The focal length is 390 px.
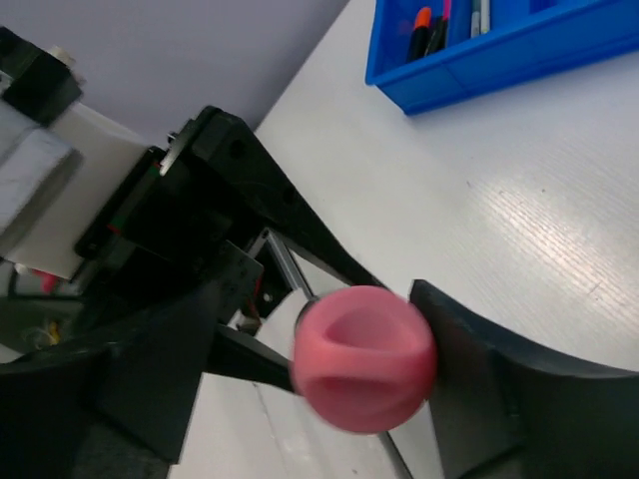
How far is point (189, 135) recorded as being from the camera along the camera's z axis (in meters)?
0.15

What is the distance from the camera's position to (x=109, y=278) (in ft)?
0.45

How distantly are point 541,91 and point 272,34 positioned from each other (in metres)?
0.49

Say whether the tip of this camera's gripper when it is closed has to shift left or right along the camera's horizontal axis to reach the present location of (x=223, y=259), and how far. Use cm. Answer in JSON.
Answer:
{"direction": "left", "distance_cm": 3.8}

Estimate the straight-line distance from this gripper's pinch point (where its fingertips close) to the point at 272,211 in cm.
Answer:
3.6

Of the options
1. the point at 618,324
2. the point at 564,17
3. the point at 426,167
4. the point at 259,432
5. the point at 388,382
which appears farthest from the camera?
the point at 259,432

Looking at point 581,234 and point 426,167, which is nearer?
point 581,234

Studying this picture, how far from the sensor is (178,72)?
67.2 cm

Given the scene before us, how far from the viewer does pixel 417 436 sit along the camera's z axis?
38.7 cm

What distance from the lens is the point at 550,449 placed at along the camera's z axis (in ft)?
0.19

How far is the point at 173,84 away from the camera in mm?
681

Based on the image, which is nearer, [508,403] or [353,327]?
[508,403]

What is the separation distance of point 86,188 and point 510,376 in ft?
0.46

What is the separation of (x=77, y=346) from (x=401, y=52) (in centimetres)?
51.8

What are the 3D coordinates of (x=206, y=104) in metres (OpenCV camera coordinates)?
(-0.227, -0.247, 0.726)

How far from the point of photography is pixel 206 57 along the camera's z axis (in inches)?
26.58

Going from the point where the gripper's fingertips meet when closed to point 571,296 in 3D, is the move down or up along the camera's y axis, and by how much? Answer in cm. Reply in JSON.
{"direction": "down", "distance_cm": 3.2}

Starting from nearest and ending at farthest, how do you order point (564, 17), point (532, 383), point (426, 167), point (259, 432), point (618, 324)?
point (532, 383) → point (618, 324) → point (564, 17) → point (426, 167) → point (259, 432)

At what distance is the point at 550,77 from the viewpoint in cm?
39.6

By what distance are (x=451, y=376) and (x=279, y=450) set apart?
47.5 centimetres

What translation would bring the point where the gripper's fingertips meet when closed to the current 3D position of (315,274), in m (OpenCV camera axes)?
(-0.013, 0.034, 0.398)

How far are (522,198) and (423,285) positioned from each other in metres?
0.30

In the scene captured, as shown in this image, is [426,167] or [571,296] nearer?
[571,296]

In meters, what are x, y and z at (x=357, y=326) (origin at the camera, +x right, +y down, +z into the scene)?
(0.008, 0.025, 0.110)

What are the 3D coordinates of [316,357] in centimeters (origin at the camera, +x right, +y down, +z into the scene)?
(-0.3, 3.3, 10.7)

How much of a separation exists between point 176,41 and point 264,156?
60.8cm

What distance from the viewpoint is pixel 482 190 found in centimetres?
41.4
